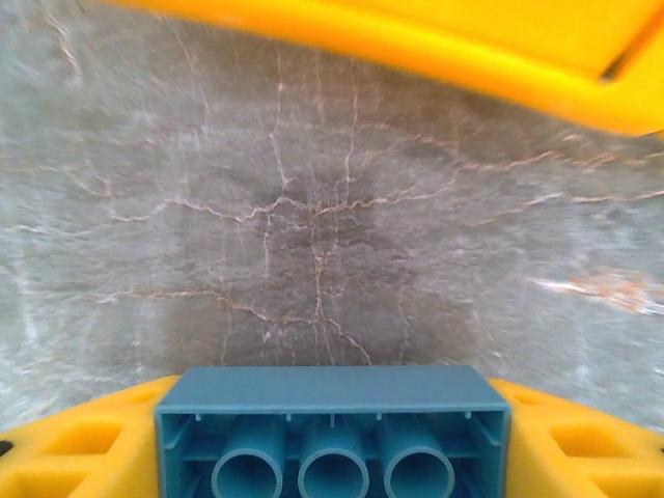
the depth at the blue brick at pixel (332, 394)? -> I'd estimate 7.8 centimetres.
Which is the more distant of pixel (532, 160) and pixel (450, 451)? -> Probably pixel (532, 160).
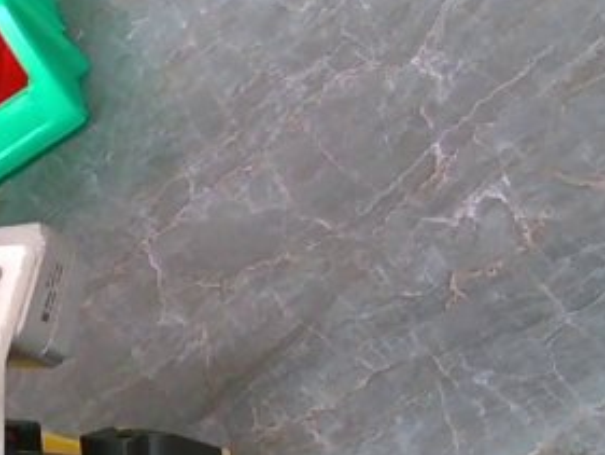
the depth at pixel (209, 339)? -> I'd estimate 35.6 centimetres.
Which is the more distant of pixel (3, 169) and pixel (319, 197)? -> Probably pixel (3, 169).
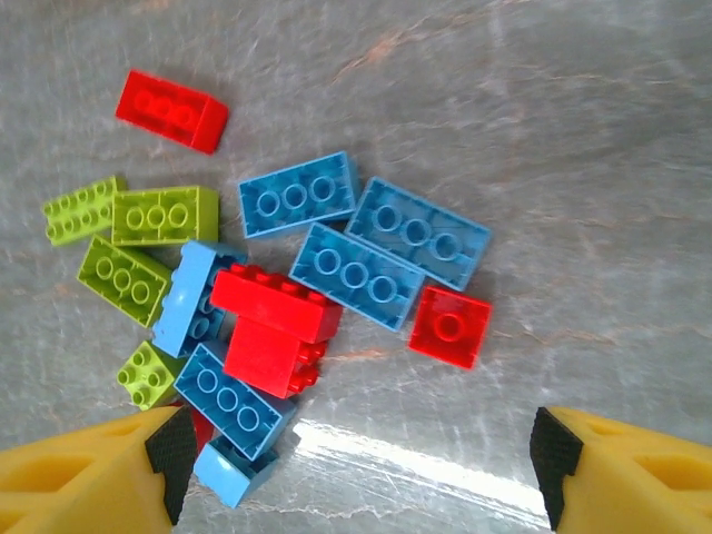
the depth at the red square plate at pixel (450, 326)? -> I'd estimate 20.5 centimetres.
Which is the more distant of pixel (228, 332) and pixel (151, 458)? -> Probably pixel (228, 332).
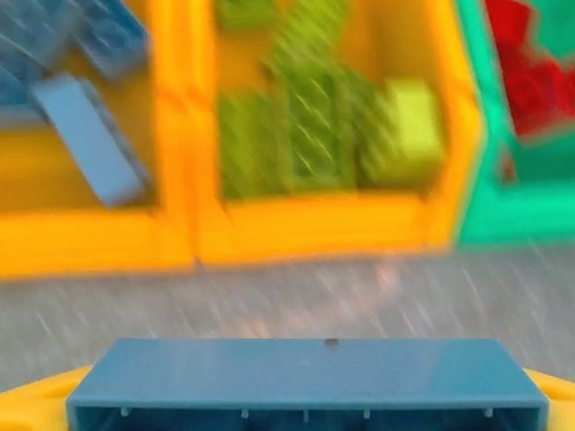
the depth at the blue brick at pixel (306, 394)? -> I'd estimate 7.4 centimetres.
